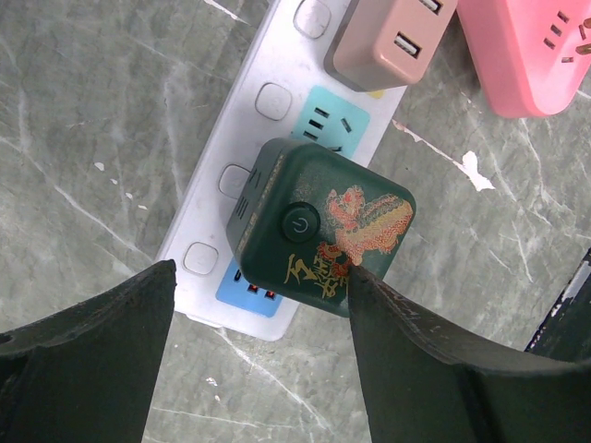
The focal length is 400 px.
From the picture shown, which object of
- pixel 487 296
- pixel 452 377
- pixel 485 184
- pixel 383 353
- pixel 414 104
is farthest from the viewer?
pixel 487 296

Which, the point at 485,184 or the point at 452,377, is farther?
the point at 485,184

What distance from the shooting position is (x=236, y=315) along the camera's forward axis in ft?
0.679

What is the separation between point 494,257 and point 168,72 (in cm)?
24.1

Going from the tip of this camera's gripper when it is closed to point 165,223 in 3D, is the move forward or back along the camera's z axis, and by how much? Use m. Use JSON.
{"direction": "forward", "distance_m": 0.069}

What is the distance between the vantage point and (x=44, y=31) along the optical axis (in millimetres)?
183

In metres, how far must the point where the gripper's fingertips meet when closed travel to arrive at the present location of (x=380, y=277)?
0.047

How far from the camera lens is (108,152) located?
20.2 cm

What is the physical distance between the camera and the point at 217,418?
25.3 centimetres

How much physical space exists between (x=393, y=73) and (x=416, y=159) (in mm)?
103

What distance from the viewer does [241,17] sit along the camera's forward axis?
205 mm

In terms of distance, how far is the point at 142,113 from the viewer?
20.2 centimetres

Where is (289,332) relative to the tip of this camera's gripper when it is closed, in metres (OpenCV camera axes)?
(0.009, 0.052, 0.104)

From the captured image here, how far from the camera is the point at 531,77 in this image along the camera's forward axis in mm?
191

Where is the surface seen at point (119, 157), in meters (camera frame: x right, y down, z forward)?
(-0.092, -0.033, 0.204)

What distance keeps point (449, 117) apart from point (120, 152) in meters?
0.193

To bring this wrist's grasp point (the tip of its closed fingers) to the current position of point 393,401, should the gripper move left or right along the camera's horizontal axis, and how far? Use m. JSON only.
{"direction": "right", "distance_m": 0.035}

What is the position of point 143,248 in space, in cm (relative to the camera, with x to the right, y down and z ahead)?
(-8.4, 1.5, 21.7)

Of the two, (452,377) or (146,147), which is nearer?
(452,377)

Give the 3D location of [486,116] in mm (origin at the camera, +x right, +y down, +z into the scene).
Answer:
(119, -66, 255)

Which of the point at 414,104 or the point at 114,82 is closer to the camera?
the point at 114,82

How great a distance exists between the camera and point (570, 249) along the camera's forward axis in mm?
299

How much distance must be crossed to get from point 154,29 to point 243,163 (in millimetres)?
82

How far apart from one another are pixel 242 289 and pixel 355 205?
0.085 meters

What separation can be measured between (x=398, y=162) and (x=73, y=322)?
20.4 centimetres

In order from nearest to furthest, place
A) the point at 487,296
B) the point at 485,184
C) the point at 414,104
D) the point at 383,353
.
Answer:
the point at 383,353 → the point at 414,104 → the point at 485,184 → the point at 487,296

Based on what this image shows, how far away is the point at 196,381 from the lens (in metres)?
0.243
